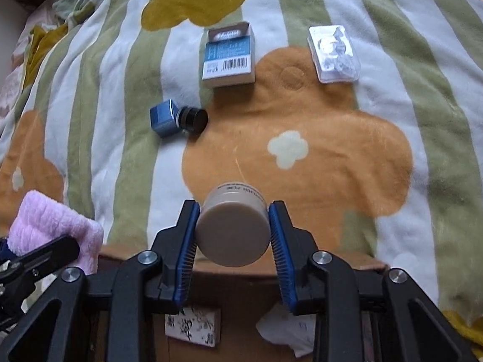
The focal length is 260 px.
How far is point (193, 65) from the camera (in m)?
0.38
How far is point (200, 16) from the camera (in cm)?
42.9
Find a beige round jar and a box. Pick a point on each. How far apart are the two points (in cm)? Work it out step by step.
Beige round jar: pixel (232, 227), depth ≈ 10.4 cm
Box: pixel (253, 352), depth ≈ 21.3 cm
Gap across the image ≈ 19.5 cm
Depth gap = 21.3 - 10.4 = 10.9 cm
Distance = sqrt(gap across the image^2 + depth gap^2) = sqrt(19.5^2 + 10.9^2) = 22.3 cm
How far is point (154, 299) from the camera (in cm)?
6.5
